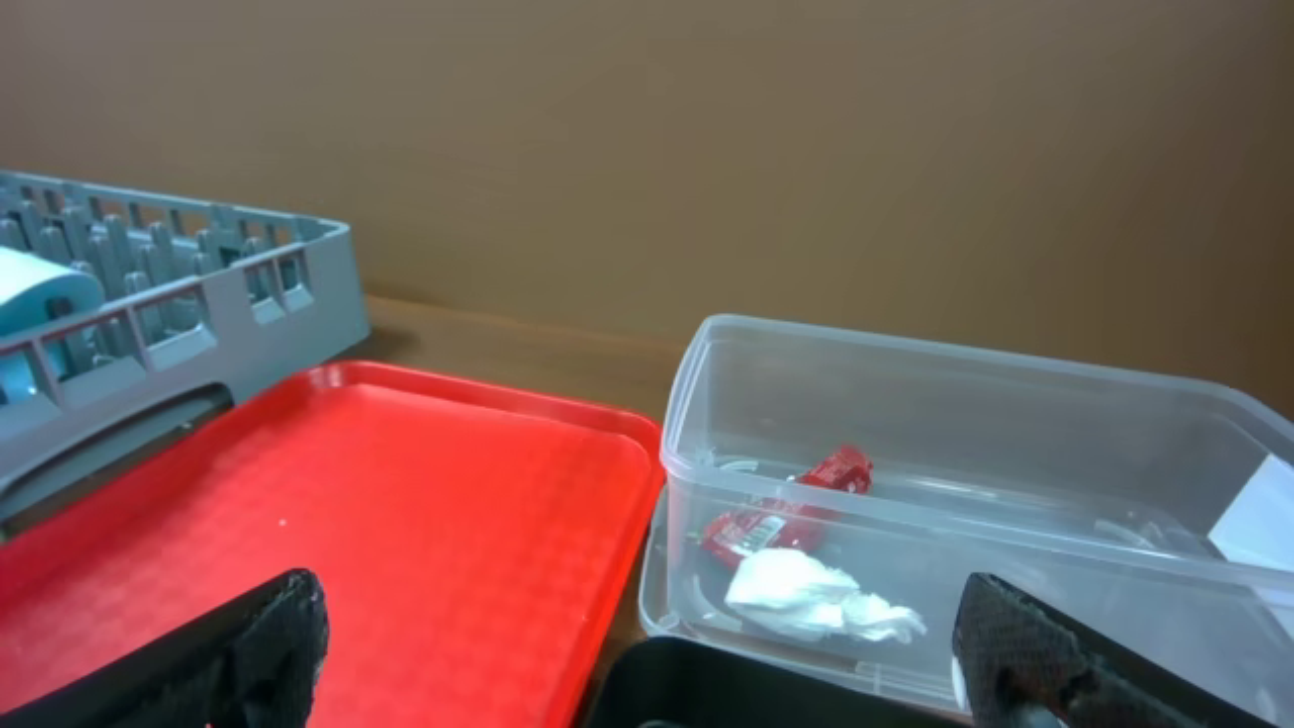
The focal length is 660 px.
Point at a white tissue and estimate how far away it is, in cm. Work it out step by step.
Position in the image: (793, 595)
Endpoints: (738, 568), (885, 638)
Size in pixels = sqrt((885 - 738)^2 + (638 - 568)^2) = 163 px
Physical size: about 7.1 cm
Distance from the camera = focal length * physical size / size in pixels = 660 * 7.1 / 163 = 28.7 cm
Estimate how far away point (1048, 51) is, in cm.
47.5
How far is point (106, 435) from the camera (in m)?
0.398
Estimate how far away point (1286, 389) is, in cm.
53.1
